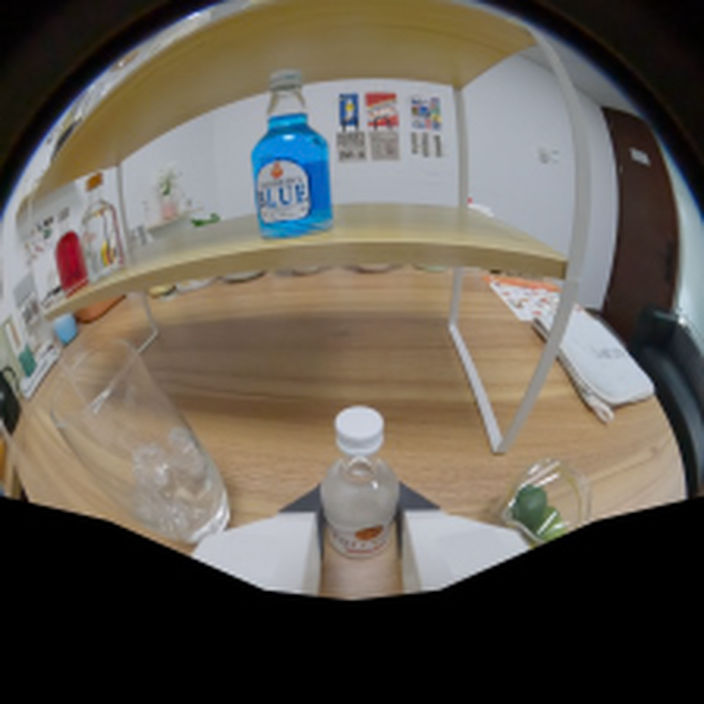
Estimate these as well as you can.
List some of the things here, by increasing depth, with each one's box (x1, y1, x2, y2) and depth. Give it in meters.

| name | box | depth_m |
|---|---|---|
| green lime | [534, 506, 566, 541] | 0.096 |
| blue liquid bottle | [251, 69, 333, 239] | 0.108 |
| green lime | [512, 484, 547, 531] | 0.109 |
| wooden shelf | [47, 204, 566, 317] | 0.119 |
| potted plant | [157, 163, 179, 220] | 0.936 |

